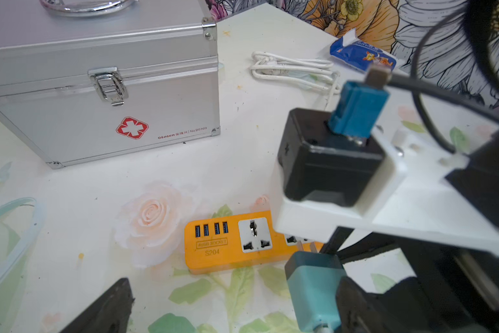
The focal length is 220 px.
Operator: From the wrist camera view, how far is the orange power strip from the fingertips?
Robot: 0.148 m away.
